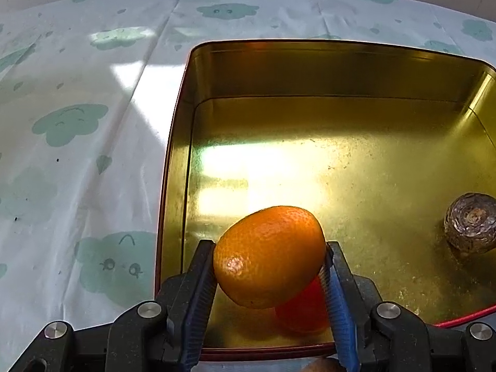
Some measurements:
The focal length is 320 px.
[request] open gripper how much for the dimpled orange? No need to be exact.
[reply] 4 cm
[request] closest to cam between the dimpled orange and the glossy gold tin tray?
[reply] the dimpled orange
